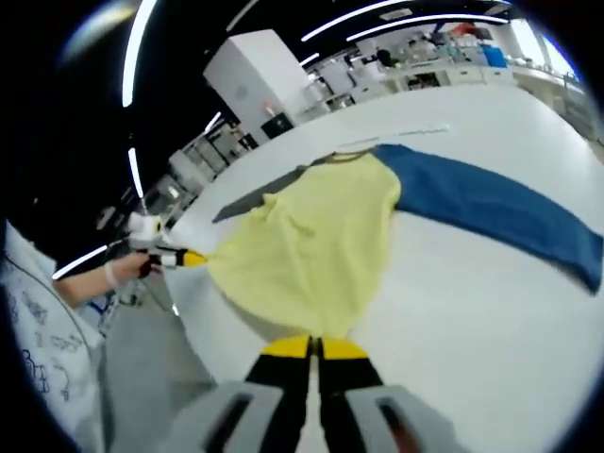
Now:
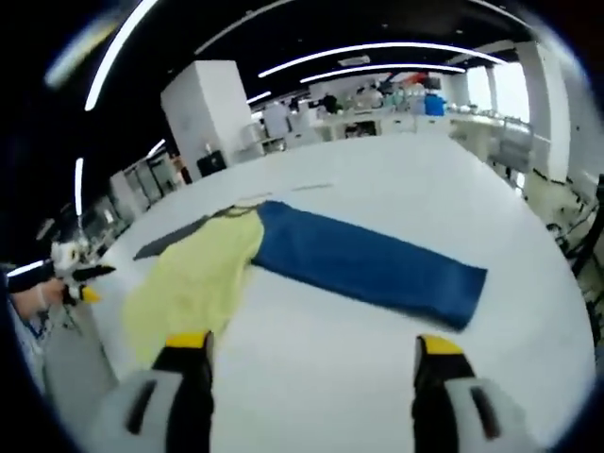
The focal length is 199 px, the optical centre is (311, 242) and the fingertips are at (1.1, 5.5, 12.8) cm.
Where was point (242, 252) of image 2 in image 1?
[382, 195]
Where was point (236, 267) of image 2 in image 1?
[379, 211]
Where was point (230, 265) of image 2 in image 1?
[367, 210]
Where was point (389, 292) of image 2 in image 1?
[545, 244]
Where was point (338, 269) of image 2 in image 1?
[499, 217]
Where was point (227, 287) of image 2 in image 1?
[370, 234]
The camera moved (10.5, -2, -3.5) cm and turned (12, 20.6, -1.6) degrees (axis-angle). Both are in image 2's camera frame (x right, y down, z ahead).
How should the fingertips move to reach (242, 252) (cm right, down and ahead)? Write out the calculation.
Match in image 1: (382, 195)
Lens distortion: too large to triangulate
Estimated depth ~ 30.0 cm
Right of the camera ~ -10.9 cm
Down from the camera ~ 1.6 cm
From the fingertips = (right, down, depth) - fingertips = (-10.9, 1.6, 30.0) - (1.1, 5.5, 12.8) = (-12.0, -3.9, 17.2) cm
Would closing now pinch that exact spot? no
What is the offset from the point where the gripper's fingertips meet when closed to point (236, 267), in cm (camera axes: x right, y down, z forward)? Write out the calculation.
Match in image 1: (379, 211)
Lens distortion: too large to triangulate
Estimated depth ~ 27.5 cm
Right of the camera ~ -11.0 cm
Down from the camera ~ 3.7 cm
From the fingertips = (right, down, depth) - fingertips = (-11.0, 3.7, 27.5) - (1.1, 5.5, 12.8) = (-12.1, -1.8, 14.7) cm
Would closing now pinch that exact spot? no
